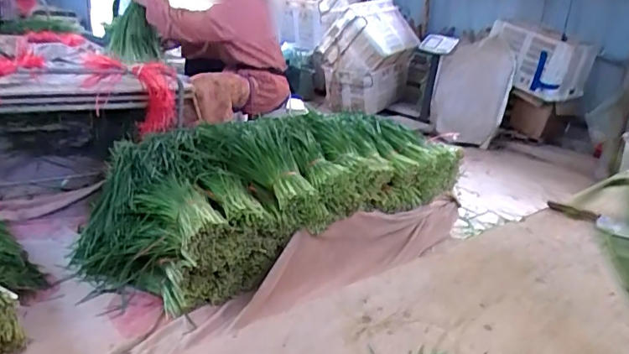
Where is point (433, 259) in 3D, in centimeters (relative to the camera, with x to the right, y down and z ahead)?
(21.7, 15.1, 92.7)

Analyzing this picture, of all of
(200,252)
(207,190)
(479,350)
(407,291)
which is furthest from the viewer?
(207,190)

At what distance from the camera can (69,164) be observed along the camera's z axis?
2.091 m

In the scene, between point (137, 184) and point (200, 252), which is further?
point (137, 184)

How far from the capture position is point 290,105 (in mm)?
2326

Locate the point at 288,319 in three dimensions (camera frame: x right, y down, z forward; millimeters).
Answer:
(-37, 200, 713)

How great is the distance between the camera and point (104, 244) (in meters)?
1.422

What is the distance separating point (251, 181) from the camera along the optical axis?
1.427m

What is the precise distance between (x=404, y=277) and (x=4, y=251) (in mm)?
1049

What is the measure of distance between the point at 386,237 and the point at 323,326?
3.212 feet

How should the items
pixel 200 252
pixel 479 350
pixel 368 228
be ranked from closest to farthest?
pixel 479 350 → pixel 200 252 → pixel 368 228

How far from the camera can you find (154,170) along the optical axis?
4.713 ft

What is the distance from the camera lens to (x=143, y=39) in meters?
1.918

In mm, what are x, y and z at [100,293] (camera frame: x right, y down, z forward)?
(-579, 314, 1368)

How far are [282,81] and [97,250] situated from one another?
1.014 meters

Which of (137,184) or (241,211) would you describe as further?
(137,184)

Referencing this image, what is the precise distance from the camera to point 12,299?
1092 mm

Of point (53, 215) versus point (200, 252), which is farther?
point (53, 215)

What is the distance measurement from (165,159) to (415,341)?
39.23 inches

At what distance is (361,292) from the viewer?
2.624 feet

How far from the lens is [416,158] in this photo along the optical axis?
169.6 cm

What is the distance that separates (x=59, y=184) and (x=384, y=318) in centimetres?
150.4

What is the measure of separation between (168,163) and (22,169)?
87.9 centimetres
